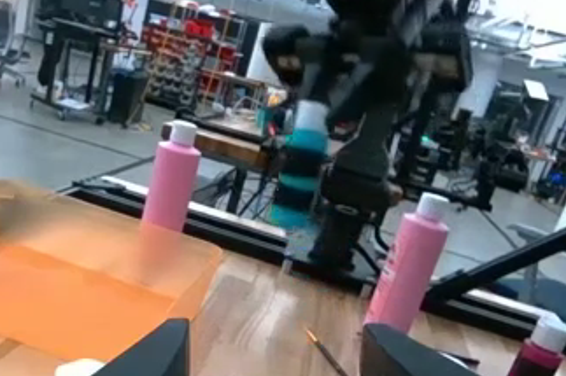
Is the gripper currently to the right of the bottle at (x=309, y=121), so that it must move left?
nope
Forward distance along the gripper's axis, fingertips to the bottle at (x=309, y=121), in centimeters?
Along the tool axis, the bottle at (x=309, y=121) sits beyond the tool tip by 34.9 cm.
how far is the bottle at (x=309, y=121) off the gripper line vertically in the hand cam
Measure in centimeters.
In the eye-in-hand camera, the up/down gap between the gripper's aim and the bottle at (x=309, y=121) is 0.6 cm up.
